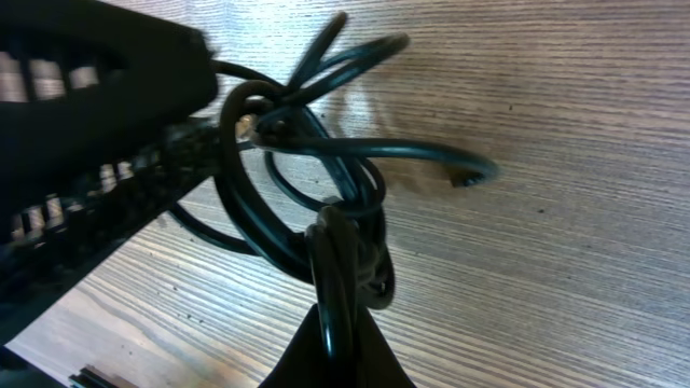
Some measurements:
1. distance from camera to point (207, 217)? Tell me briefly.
292mm, roughly.
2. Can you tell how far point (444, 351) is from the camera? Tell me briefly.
Its depth is about 226mm.
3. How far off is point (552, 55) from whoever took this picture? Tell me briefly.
Roughly 166mm from the viewpoint.
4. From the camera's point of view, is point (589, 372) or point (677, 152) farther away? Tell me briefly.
Point (589, 372) is further.
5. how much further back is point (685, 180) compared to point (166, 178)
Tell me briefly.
62mm, approximately.
